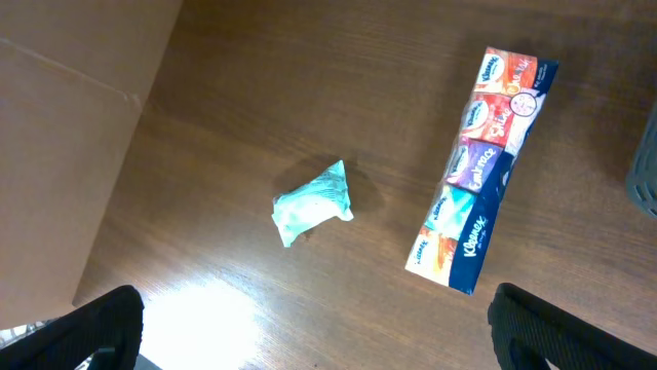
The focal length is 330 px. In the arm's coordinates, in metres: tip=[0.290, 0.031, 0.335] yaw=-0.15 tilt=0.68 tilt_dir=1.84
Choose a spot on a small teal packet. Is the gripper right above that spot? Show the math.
Small teal packet: at (306, 206)
Where the gripper would land: (410, 255)
Gap right in the picture ≈ -0.131 m
Gap up in the picture ≈ 0.059 m
Picture right, in the arm's axes = (cos(yaw), sin(yaw)) = (cos(-0.15), sin(-0.15)) = (0.989, -0.149)
Picture up, in the arm's axes = (-sin(yaw), cos(yaw)) = (0.149, 0.989)
Move = gap right × picture right + gap up × picture up = -0.131 × (0.989, -0.149) + 0.059 × (0.149, 0.989) = (-0.121, 0.078) m
New position = tip + move = (0.290, 0.031) + (-0.121, 0.078) = (0.169, 0.109) m
Length of the move = √((-0.121)² + 0.078²) = 0.144 m
Lined up (within 0.02 m)? 0.144 ≥ 0.02, so no
